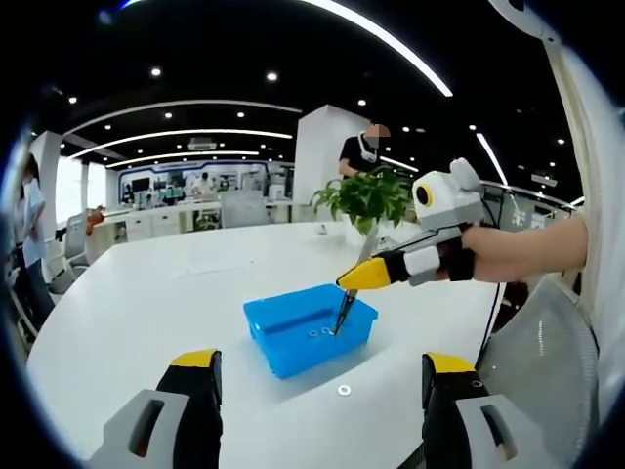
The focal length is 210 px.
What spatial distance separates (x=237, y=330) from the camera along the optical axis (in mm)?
298

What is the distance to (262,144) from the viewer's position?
4.58 m

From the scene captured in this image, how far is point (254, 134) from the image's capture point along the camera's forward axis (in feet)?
14.15

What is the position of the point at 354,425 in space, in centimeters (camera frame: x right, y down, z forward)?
(3.3, 17.9, 15.9)

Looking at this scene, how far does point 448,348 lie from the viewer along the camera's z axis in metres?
0.27

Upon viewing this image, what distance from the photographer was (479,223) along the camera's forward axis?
0.17 meters

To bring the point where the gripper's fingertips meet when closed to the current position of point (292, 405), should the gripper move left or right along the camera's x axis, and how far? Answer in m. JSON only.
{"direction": "left", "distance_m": 0.038}

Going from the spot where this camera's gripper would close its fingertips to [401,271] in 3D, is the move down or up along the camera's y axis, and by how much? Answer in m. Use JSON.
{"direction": "up", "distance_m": 0.043}

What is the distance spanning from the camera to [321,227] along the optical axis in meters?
1.03

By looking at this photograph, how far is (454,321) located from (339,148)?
3.19m

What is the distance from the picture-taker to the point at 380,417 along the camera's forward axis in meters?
0.17

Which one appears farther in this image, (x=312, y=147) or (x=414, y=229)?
(x=312, y=147)

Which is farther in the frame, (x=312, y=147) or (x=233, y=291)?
(x=312, y=147)

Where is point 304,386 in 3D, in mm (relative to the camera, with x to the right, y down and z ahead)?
(-23, 159, 212)

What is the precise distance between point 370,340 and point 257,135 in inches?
217.57

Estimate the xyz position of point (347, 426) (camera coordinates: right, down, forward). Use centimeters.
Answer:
(2.5, 17.9, 15.8)

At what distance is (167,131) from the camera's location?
304.0 cm

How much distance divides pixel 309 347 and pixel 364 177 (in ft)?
2.18

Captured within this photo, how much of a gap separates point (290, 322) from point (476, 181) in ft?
1.08

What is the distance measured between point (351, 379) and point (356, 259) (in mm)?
484

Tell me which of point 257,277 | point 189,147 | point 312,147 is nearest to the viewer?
point 257,277

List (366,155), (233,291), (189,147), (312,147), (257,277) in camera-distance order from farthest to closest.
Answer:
(189,147) → (312,147) → (366,155) → (257,277) → (233,291)

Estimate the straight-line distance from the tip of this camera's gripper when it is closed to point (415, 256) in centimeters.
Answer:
11.2

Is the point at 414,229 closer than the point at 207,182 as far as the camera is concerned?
Yes

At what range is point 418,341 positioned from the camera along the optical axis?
0.29 m

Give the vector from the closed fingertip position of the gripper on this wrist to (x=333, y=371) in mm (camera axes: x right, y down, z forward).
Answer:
(9, 94, 122)

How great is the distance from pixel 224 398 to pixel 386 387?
19.6 centimetres
